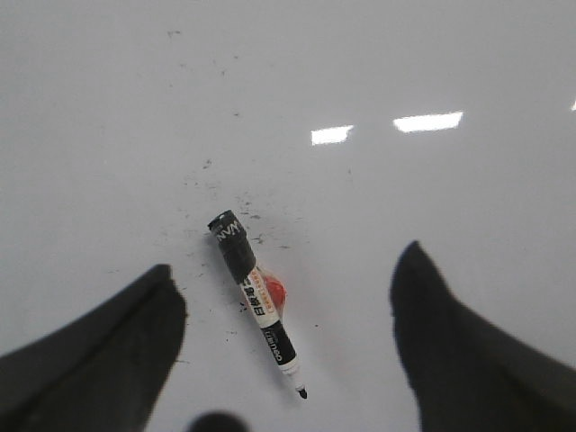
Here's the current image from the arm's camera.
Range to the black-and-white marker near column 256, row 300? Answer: Looking through the camera, the black-and-white marker near column 256, row 300 is about 29.7cm away.
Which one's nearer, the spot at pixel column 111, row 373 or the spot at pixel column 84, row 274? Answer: The spot at pixel column 111, row 373 and the spot at pixel column 84, row 274 differ in depth, and the closer of them is the spot at pixel column 111, row 373.
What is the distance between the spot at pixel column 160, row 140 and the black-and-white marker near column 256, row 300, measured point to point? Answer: A string stretched from the spot at pixel column 160, row 140 to the black-and-white marker near column 256, row 300 would measure 13.2cm.
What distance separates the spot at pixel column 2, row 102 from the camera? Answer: The range from the camera to the spot at pixel column 2, row 102 is 31.9cm.
